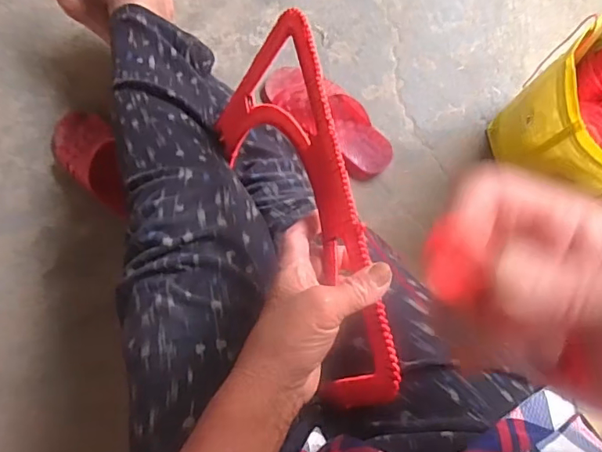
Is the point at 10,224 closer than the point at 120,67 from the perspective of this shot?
No

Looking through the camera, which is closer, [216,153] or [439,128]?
[216,153]

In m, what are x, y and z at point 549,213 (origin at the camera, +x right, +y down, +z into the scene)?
(0.094, -0.005, 0.184)

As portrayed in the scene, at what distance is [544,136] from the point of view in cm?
62.2

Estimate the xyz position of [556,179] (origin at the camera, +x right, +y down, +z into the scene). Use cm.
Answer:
(33.6, -6.1, 63.8)

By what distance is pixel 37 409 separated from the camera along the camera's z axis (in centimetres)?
74.0

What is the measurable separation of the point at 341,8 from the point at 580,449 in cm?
74.7

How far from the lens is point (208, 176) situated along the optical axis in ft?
1.695

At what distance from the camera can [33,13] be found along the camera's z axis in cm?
84.3

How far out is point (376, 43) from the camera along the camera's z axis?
2.705 ft

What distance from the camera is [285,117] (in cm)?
44.8

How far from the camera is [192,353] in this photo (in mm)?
409

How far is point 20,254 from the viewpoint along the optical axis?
0.773 m

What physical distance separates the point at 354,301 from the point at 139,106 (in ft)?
1.229

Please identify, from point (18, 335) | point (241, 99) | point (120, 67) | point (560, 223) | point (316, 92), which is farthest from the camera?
point (18, 335)

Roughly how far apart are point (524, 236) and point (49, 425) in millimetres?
768

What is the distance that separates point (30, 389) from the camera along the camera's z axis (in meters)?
0.740

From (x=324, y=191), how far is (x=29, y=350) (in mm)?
578

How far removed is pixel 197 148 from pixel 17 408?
1.598 feet

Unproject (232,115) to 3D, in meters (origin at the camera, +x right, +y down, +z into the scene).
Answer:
(-0.071, -0.117, 0.534)

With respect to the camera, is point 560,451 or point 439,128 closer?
point 560,451

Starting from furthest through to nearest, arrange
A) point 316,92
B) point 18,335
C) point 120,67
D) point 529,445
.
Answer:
1. point 18,335
2. point 120,67
3. point 316,92
4. point 529,445

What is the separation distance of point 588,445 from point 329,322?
0.213m
